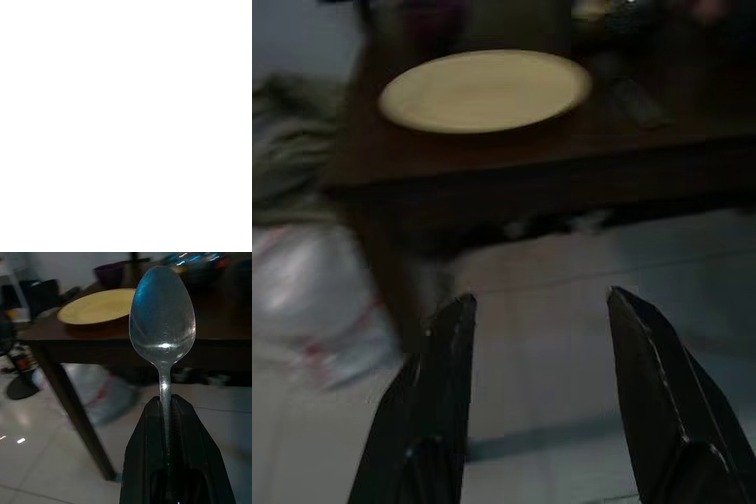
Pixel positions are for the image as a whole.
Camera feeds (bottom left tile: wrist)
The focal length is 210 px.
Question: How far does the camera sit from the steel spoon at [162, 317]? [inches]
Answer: roughly 4.8 in

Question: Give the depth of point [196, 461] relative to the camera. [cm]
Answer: roughly 6.7 cm

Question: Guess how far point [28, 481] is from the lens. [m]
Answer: roughly 0.973 m

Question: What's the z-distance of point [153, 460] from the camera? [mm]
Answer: roughly 67 mm

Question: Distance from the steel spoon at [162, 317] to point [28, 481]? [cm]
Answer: roughly 107.5 cm

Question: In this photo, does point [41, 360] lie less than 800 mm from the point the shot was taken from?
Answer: yep

